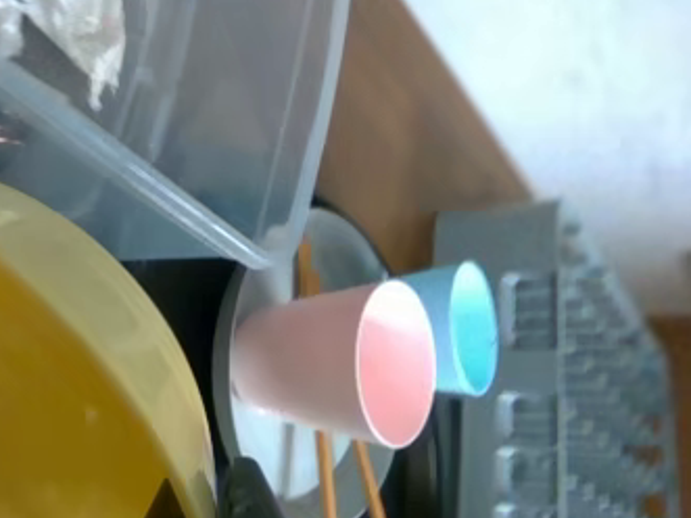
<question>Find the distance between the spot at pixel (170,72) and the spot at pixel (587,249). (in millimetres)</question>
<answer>474 mm</answer>
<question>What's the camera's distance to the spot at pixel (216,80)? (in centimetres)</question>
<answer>30.8 cm</answer>
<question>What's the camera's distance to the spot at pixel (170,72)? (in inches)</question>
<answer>12.9 in</answer>
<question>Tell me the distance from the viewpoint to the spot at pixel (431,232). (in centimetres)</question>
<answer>62.1 cm</answer>
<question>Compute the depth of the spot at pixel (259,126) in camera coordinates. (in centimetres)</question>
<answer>27.6 cm</answer>
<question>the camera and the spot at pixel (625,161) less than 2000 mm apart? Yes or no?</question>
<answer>yes</answer>
